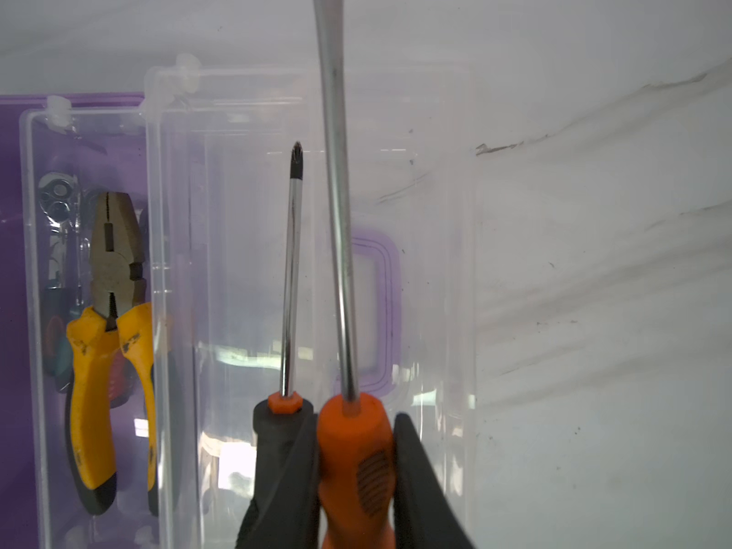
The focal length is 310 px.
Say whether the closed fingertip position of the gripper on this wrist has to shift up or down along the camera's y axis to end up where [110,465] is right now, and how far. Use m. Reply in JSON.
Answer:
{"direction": "down", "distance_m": 0.054}

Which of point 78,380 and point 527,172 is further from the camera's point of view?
point 527,172

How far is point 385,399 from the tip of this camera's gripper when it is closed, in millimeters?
168

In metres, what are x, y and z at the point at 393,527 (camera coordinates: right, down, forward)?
(0.007, 0.063, 0.085)

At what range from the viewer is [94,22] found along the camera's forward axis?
8.99 inches

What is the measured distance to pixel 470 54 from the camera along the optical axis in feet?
0.780

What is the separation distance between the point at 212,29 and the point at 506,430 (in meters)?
0.384

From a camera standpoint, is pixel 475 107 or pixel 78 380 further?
pixel 475 107

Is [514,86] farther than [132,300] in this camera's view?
Yes

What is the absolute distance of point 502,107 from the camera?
0.241m

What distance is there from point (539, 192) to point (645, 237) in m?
0.091

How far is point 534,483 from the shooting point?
265 mm

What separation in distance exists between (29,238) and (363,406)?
0.179 meters

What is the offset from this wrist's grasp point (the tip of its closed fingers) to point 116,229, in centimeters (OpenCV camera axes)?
(-12.3, -6.7, 5.5)

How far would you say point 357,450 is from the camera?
0.252 feet

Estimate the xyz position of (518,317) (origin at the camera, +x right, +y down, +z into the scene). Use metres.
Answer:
(0.122, 0.031, 0.254)

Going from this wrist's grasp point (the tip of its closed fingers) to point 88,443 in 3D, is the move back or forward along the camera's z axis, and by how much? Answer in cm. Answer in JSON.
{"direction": "forward", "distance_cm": 6.3}

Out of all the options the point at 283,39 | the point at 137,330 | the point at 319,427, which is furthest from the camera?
the point at 283,39

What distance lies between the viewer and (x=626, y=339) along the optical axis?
0.258 metres

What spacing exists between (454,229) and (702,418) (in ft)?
0.808

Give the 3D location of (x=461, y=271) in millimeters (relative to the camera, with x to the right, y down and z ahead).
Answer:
(76, -3, 250)

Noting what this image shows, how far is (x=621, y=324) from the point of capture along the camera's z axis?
0.257m

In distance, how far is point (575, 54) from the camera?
24.0cm

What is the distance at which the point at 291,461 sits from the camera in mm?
75

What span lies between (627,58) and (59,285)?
40.9 centimetres

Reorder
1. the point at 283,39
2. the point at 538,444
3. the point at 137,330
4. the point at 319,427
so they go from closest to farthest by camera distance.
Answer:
the point at 319,427 → the point at 137,330 → the point at 283,39 → the point at 538,444

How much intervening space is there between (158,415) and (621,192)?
0.349 m
